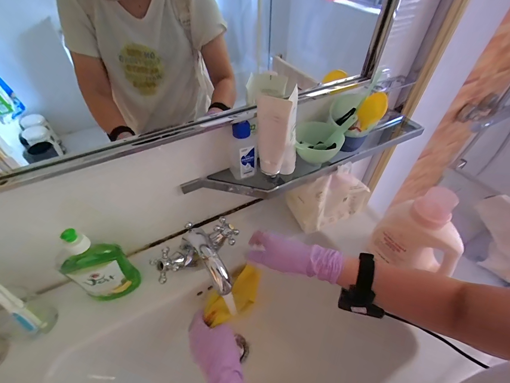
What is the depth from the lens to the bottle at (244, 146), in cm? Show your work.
Edge pixels: (243, 121), (243, 178)
Real span across the line of sight ≈ 10.8 cm
Span in the image = 178 - 121 = 57 px
Focal length ≈ 260 px
Depth = focal length * real span / span in the image = 260 * 10.8 / 57 = 49.3 cm
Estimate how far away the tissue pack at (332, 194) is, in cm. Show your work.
Edge pixels: (294, 218), (364, 184)
Real span across the line of sight ≈ 18.0 cm
Span in the image = sqrt((364 - 294)^2 + (218 - 184)^2) = 78 px
Depth = focal length * real span / span in the image = 260 * 18.0 / 78 = 60.0 cm
